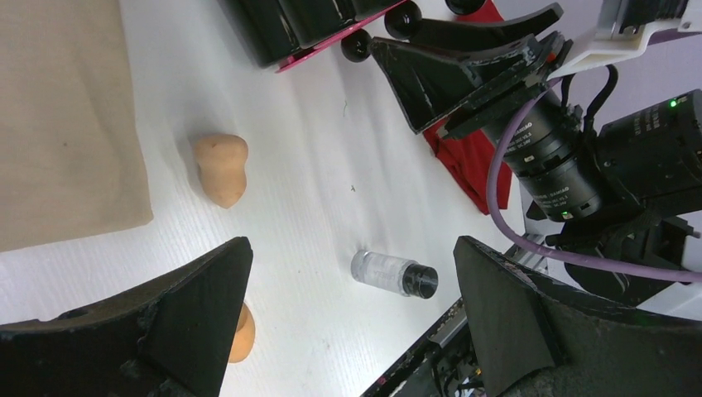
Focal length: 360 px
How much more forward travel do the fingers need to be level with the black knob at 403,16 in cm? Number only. 22.4
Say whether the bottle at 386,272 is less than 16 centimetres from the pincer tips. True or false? False
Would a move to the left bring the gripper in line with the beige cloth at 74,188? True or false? True
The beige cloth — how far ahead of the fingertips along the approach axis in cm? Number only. 6.0
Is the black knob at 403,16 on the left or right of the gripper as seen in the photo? right
